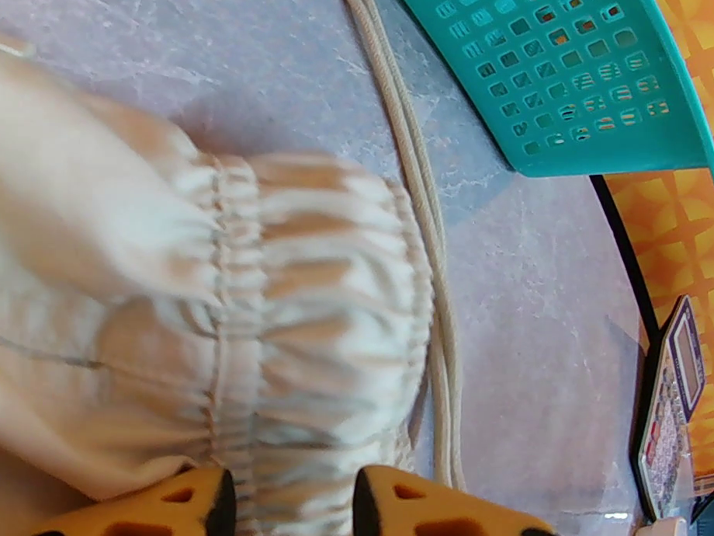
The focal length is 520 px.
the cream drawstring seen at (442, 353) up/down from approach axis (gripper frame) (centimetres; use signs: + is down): 3.1
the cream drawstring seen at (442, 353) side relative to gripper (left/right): right
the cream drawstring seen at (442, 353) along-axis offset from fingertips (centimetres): 6.0
